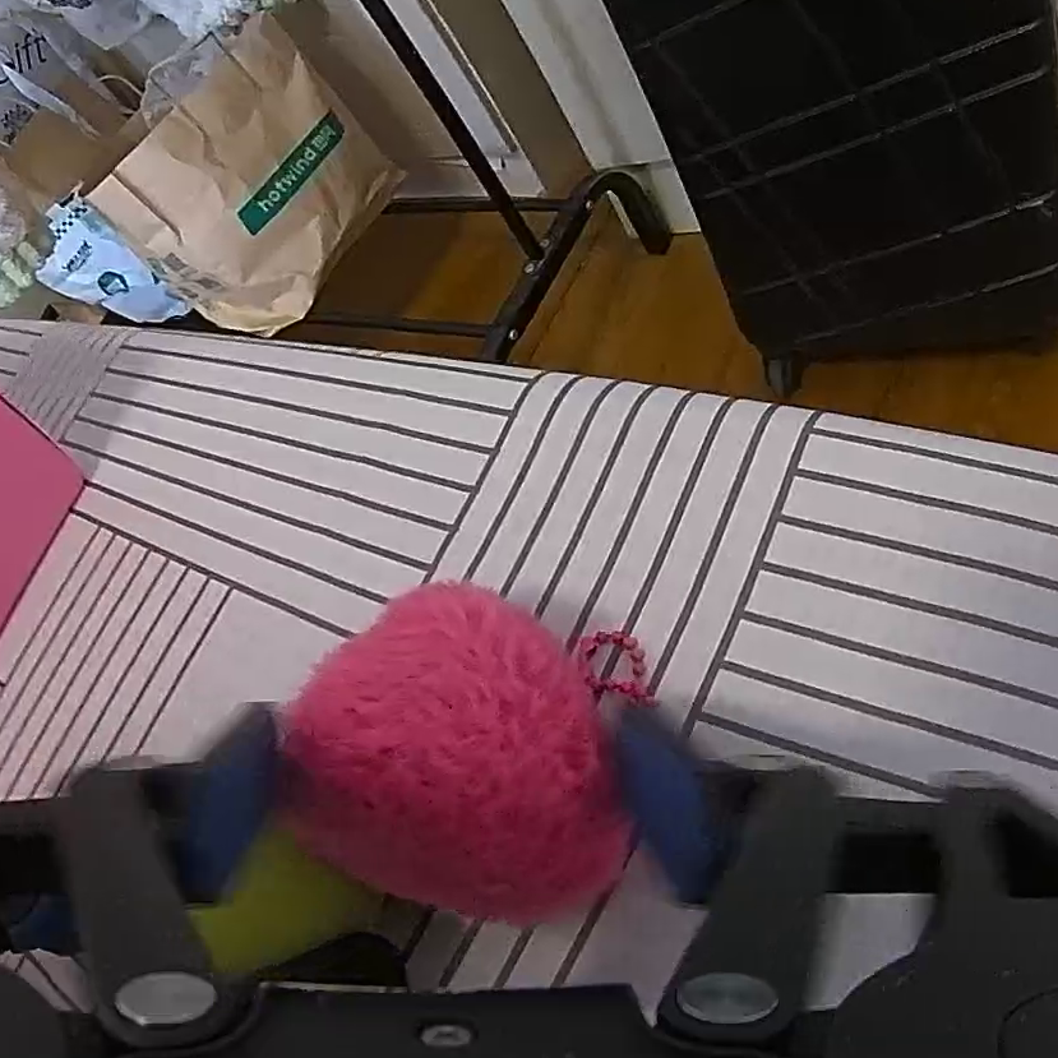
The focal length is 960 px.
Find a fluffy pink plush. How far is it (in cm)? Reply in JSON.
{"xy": [447, 744], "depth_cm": 13.1}
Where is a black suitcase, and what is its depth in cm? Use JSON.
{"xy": [844, 47], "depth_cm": 59.7}
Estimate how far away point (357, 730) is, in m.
0.135
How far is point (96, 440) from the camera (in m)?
0.312
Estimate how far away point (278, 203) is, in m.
1.095
